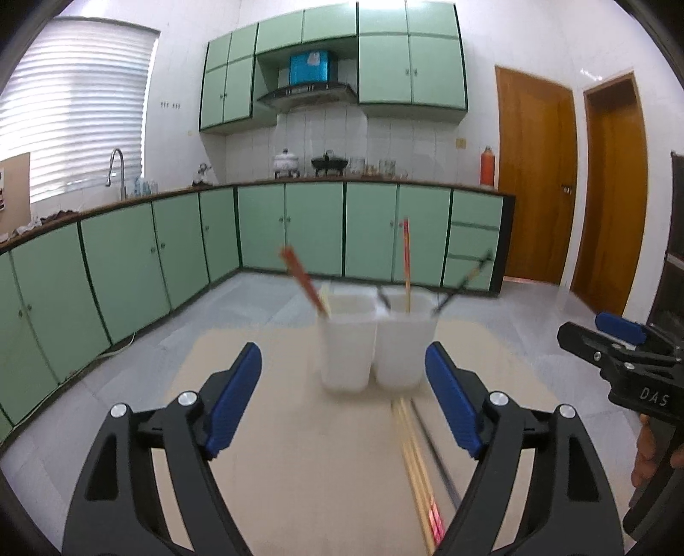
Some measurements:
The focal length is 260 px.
From where the picture was taken, the beige table @ (299, 449) is about 0.24 m away.
The white two-compartment utensil holder @ (378, 342) has a depth from the camera of 0.31 m.
The Euclidean distance from the beige table @ (299, 449) to pixel (157, 260) measures 1.51 m.
Seen from the camera, of pixel (159, 322) and pixel (265, 481) the further one is pixel (159, 322).
Pixel (475, 202) has a depth from the camera of 1.55 m.
In camera coordinates, pixel (157, 260) has a depth of 1.28 m.
The camera depth at pixel (551, 323) is 1.39 m.
The camera sees pixel (447, 214) at a depth of 1.64 m.
